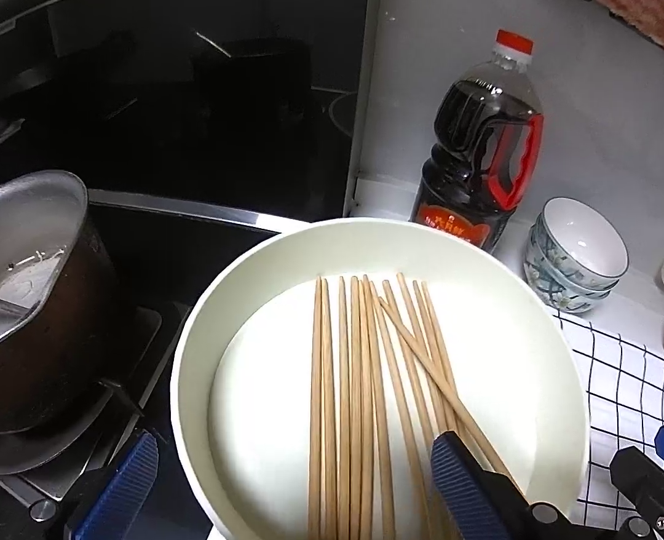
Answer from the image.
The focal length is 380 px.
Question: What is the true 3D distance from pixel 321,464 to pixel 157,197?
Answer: 37.5 centimeters

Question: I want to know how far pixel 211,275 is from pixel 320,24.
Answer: 26.0 centimeters

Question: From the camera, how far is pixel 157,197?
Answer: 43.7 centimeters

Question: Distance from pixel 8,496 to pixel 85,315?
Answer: 18.9 centimeters

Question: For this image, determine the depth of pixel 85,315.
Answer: 19.1 centimeters

